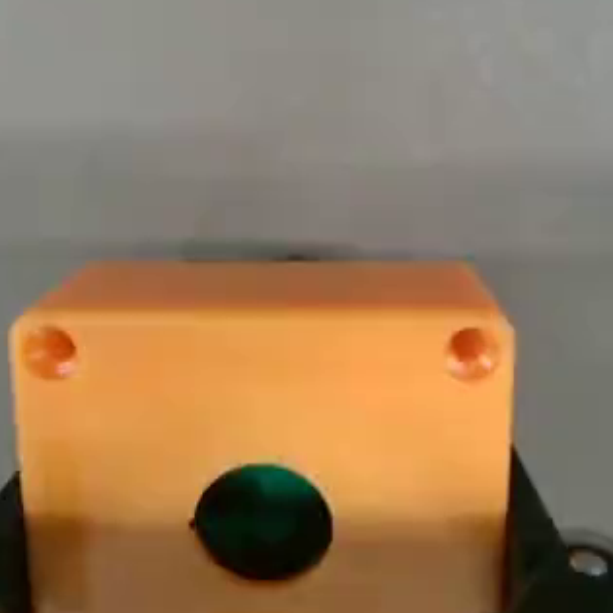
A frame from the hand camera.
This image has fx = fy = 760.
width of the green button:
2 centimetres.
